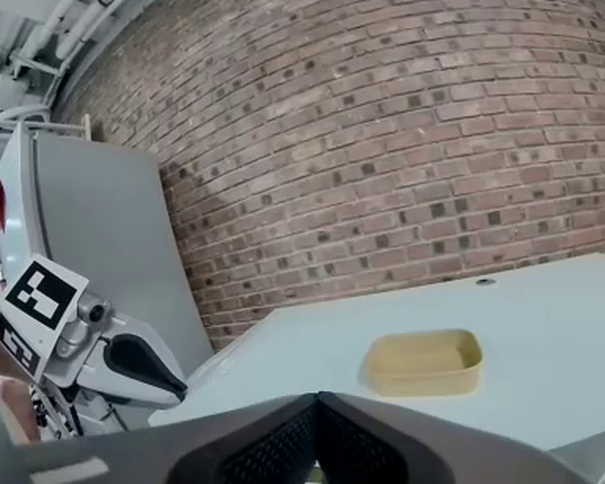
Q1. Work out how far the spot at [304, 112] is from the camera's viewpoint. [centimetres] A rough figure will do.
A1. 77 cm from the camera.

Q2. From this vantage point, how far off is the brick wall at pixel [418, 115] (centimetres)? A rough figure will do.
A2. The depth is 66 cm.

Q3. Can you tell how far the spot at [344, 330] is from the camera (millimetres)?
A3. Looks like 554 mm.

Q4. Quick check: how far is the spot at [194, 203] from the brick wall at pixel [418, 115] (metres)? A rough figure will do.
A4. It comes to 0.88 m.

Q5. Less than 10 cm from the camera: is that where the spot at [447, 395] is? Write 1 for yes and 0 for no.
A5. 0

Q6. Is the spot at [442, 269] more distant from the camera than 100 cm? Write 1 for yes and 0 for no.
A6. 0

